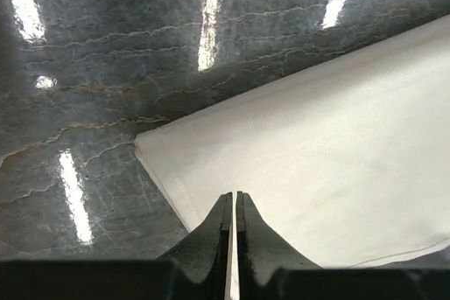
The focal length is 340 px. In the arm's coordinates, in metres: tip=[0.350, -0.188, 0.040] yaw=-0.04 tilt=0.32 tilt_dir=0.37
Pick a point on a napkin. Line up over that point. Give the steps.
Napkin: at (347, 165)
Spot straight below the gripper: (218, 160)
Error right in the image ~ 0.080 m
Error up in the image ~ -0.030 m
Image right, in the arm's axes = (cos(yaw), sin(yaw)) = (cos(-0.04), sin(-0.04)) = (0.999, -0.040)
Image up, in the arm's axes = (-sin(yaw), cos(yaw)) = (0.040, 0.999)
Move = error right * image right + error up * image up = 0.080 * (0.999, -0.040) + (-0.030) * (0.040, 0.999) = (0.079, -0.033) m
New position = tip + move = (0.350, -0.188) + (0.079, -0.033) = (0.429, -0.221) m
Distance to move = sqrt(0.079**2 + (-0.033)**2) = 0.086 m
Already lined up (within 0.02 m)? 0.086 >= 0.02, so no
